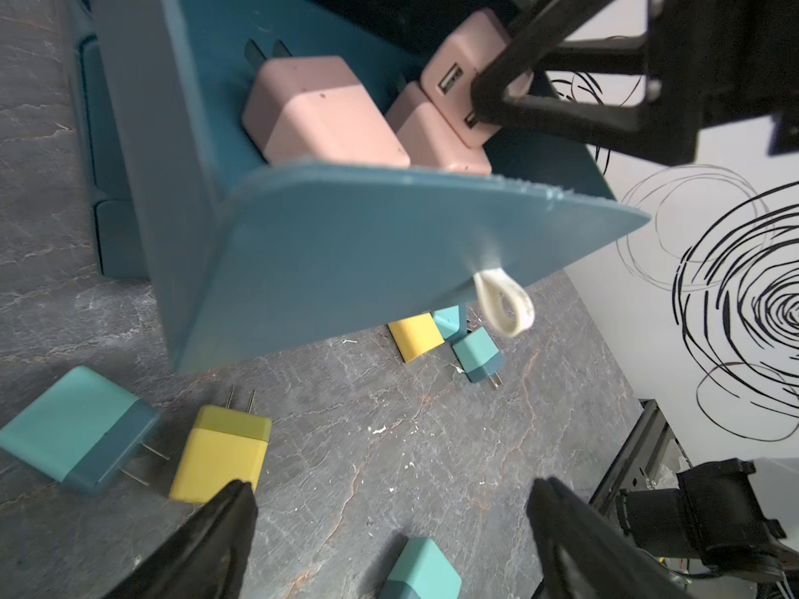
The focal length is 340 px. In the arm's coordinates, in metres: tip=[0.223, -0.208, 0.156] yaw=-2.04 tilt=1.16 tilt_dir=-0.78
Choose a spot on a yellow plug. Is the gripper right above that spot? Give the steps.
Yellow plug: pixel (221, 455)
Where the gripper would land: (245, 518)
Error right in the image: about -0.025 m
Error up in the image: about 0.025 m
Image right, in the arm's axes = (cos(yaw), sin(yaw)) = (cos(-2.04), sin(-2.04)) = (-0.452, -0.892)
Image up, in the arm's axes = (-sin(yaw), cos(yaw)) = (0.892, -0.452)
Move = error right * image right + error up * image up = -0.025 * (-0.452, -0.892) + 0.025 * (0.892, -0.452) = (0.034, 0.011) m
New position = tip + move = (0.223, -0.208) + (0.034, 0.011) = (0.257, -0.197) m
Length of the move = sqrt(0.034^2 + 0.011^2) = 0.036 m
Lined up (within 0.02 m)? 0.036 >= 0.02, so no
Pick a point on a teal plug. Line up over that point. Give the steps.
Teal plug: pixel (77, 431)
Where the gripper would land: (245, 518)
Error right in the image: about -0.088 m
Error up in the image: about 0.028 m
Image right, in the arm's axes = (cos(yaw), sin(yaw)) = (cos(-2.04), sin(-2.04)) = (-0.452, -0.892)
Image up, in the arm's axes = (-sin(yaw), cos(yaw)) = (0.892, -0.452)
Move = error right * image right + error up * image up = -0.088 * (-0.452, -0.892) + 0.028 * (0.892, -0.452) = (0.065, 0.066) m
New position = tip + move = (0.223, -0.208) + (0.065, 0.066) = (0.288, -0.142) m
Length of the move = sqrt(0.065^2 + 0.066^2) = 0.093 m
Lined up before the move (within 0.02 m)? 0.093 >= 0.02, so no
